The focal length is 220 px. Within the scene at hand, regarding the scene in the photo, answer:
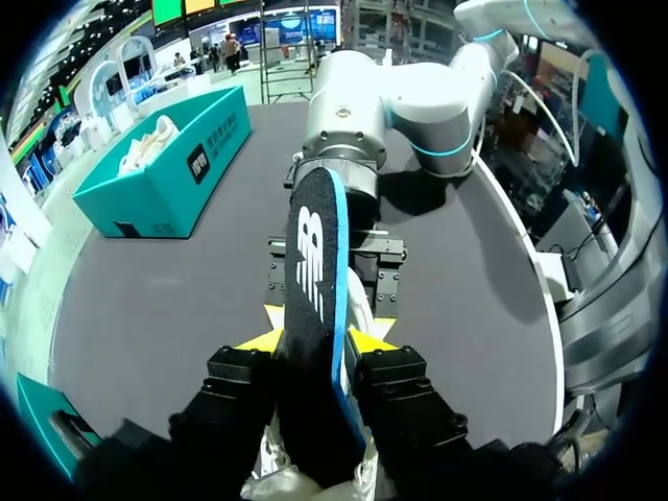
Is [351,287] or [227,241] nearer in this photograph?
[351,287]

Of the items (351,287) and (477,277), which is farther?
(477,277)

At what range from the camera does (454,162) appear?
10.17 inches

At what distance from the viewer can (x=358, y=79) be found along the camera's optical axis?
204mm

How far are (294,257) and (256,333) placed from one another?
15.8 cm

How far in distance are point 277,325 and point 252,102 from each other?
3764mm

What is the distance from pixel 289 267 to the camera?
0.393ft

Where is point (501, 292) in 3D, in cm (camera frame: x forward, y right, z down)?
(25.1, 26.2, 6.4)

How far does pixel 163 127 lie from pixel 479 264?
28.37 inches

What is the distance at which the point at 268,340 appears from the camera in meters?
0.104

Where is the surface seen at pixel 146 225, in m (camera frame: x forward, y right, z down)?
(0.279, -0.302, -0.040)

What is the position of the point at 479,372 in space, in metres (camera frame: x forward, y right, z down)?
(0.191, 0.187, 0.150)

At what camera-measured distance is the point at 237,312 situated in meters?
0.243

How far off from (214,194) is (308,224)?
0.334m

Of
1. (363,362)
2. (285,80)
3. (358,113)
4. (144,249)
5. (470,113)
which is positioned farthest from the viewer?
(285,80)

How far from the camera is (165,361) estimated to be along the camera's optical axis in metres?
0.198

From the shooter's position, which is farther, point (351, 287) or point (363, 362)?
point (351, 287)

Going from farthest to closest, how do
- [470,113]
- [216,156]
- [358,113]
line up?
1. [216,156]
2. [470,113]
3. [358,113]

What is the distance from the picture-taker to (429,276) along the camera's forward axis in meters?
0.270

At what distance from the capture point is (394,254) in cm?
19.2

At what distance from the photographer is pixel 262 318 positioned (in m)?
0.240

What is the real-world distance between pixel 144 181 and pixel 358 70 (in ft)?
1.009

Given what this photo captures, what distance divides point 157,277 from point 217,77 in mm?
6726
